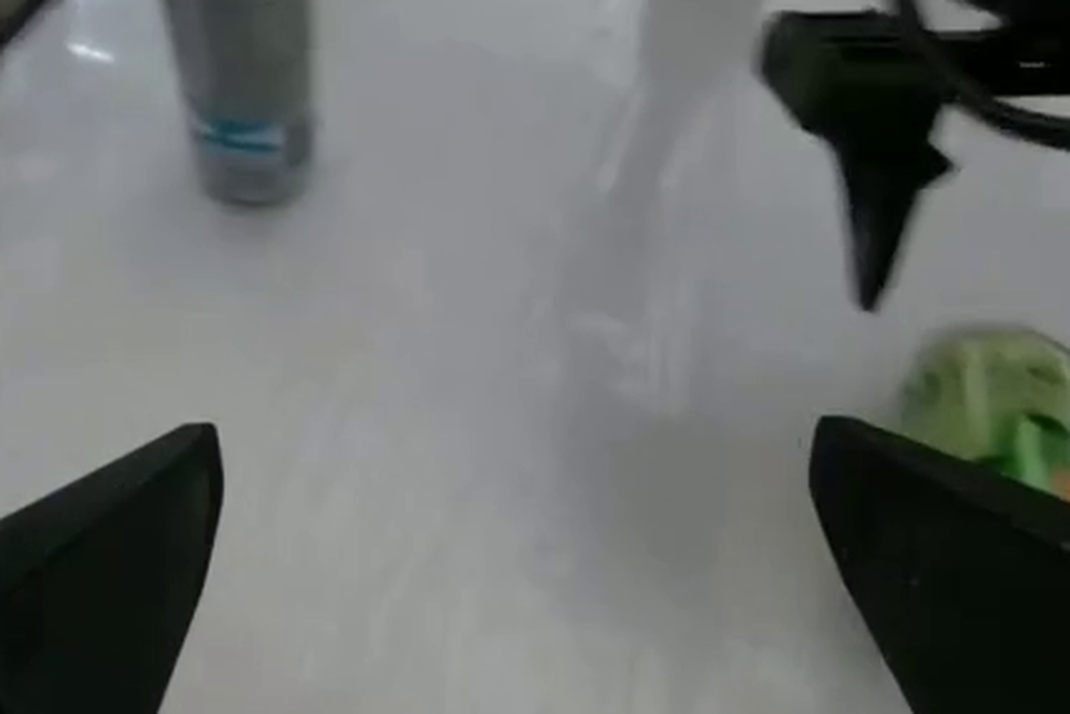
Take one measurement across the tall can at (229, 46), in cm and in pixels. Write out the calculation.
Actual span ≈ 4.9 cm
Endpoints: (174, 47), (309, 45)
Span in the image = √((309 − 174)² + (47 − 45)²) = 135 px
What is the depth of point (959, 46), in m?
0.24
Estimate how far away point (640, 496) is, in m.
0.31
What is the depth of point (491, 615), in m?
0.28
